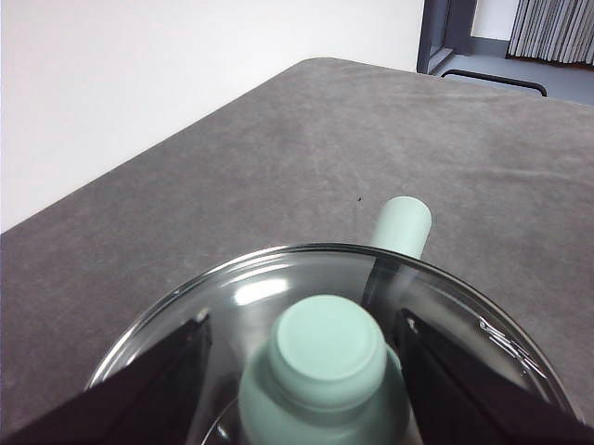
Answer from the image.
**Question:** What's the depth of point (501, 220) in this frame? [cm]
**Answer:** ~42.7 cm

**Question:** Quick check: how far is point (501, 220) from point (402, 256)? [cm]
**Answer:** ~28.3 cm

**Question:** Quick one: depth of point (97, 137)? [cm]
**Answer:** ~49.6 cm

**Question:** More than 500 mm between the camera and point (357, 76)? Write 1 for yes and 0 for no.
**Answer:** 1

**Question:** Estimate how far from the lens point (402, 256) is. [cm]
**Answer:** ~19.1 cm

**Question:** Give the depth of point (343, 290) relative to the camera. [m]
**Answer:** ~0.193 m

